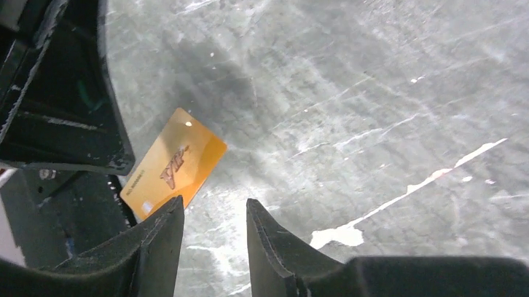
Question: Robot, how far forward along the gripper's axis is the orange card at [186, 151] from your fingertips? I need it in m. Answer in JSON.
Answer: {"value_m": 0.07}

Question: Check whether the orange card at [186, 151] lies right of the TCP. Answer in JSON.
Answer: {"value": false}

